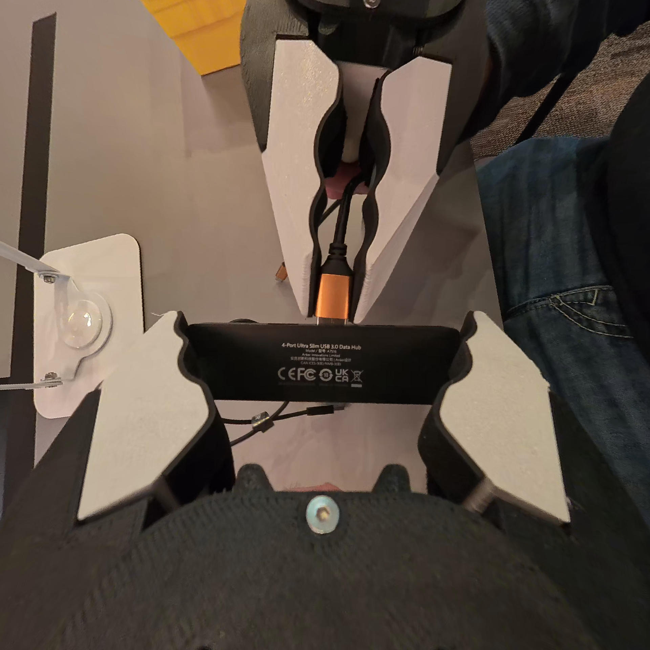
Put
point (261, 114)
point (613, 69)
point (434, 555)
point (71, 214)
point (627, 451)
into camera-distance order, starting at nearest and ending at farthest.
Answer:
point (434, 555)
point (261, 114)
point (627, 451)
point (71, 214)
point (613, 69)

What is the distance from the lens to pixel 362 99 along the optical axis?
12.5 cm

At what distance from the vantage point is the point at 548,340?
0.278 metres

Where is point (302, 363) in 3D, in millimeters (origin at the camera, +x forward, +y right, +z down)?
(108, -9, 15)

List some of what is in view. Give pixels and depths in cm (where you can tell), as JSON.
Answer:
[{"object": "white plate", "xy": [105, 267], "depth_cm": 36.1}, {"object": "black hub", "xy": [322, 362], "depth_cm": 10.8}, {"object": "grey table", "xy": [105, 147], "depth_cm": 38.9}, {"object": "black USB cable", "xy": [339, 225]}]

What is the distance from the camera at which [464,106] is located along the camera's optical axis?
0.336ft

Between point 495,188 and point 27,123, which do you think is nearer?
point 495,188

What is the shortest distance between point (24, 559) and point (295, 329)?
8.1cm

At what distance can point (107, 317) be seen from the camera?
347mm

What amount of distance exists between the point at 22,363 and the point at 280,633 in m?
0.528

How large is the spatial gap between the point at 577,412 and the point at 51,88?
813mm

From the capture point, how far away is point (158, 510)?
5.7 centimetres

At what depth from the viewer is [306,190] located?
0.101 meters

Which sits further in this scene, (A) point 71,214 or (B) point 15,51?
(B) point 15,51

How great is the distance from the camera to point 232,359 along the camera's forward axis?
10.9 centimetres

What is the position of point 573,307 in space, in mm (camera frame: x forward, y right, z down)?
(264, 241, -17)

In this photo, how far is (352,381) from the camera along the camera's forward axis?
0.358 ft

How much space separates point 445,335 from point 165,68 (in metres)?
0.534
